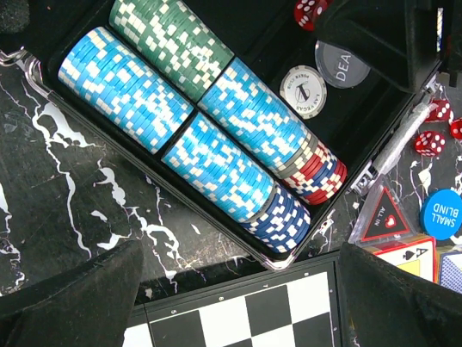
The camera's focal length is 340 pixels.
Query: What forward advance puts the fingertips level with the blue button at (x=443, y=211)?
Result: 12.5 centimeters
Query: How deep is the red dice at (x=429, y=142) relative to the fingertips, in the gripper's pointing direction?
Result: 15.2 centimeters
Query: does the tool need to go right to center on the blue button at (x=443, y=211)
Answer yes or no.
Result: yes
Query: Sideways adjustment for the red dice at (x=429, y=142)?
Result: right by 16.4 centimeters
